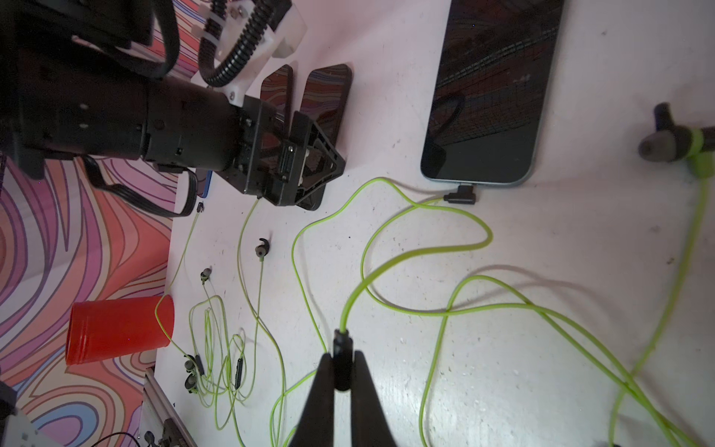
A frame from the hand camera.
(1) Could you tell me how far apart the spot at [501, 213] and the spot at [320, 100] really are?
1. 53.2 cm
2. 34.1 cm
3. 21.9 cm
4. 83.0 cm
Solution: 3. 21.9 cm
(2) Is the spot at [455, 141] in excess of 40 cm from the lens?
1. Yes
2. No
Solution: 2. No
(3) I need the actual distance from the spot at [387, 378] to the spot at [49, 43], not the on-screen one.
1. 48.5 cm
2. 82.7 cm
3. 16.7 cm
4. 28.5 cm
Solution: 4. 28.5 cm
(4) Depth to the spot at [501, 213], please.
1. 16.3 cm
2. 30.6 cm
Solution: 1. 16.3 cm
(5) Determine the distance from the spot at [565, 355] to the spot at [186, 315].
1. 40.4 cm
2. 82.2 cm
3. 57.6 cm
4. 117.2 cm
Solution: 3. 57.6 cm
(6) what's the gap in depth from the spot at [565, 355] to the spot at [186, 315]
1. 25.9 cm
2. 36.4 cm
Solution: 2. 36.4 cm
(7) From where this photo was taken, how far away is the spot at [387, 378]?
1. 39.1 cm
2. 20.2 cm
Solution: 2. 20.2 cm
